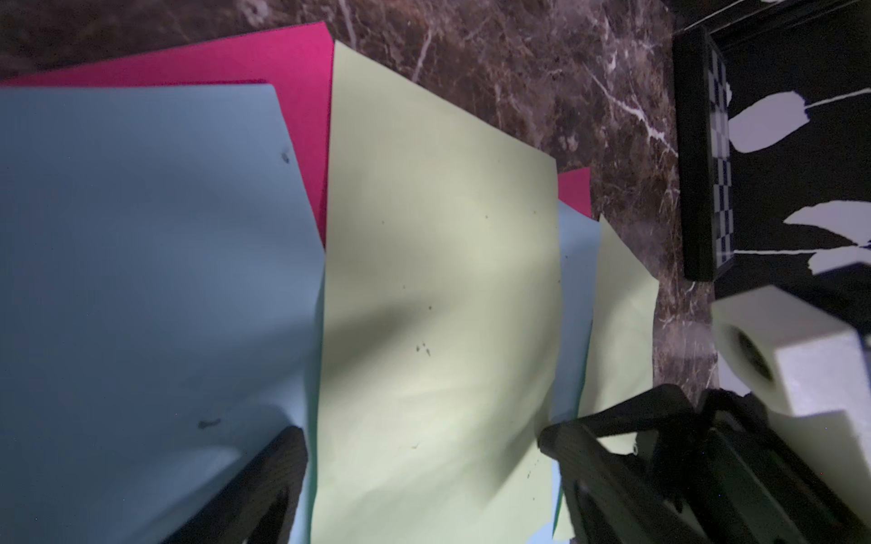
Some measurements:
Query: Determine how far the end effector tips are from the light blue sheet at pixel 142,259.
Result: 3.5 inches
Query: How far is the light green sheet at pixel 437,235 from the end effector fingertips?
Result: 2.8 inches
